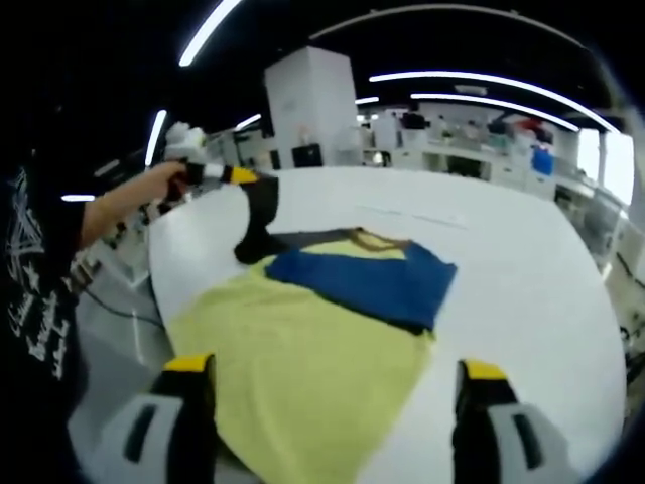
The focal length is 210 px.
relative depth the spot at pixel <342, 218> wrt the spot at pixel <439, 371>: 372 mm
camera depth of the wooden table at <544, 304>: wooden table not found
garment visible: yes
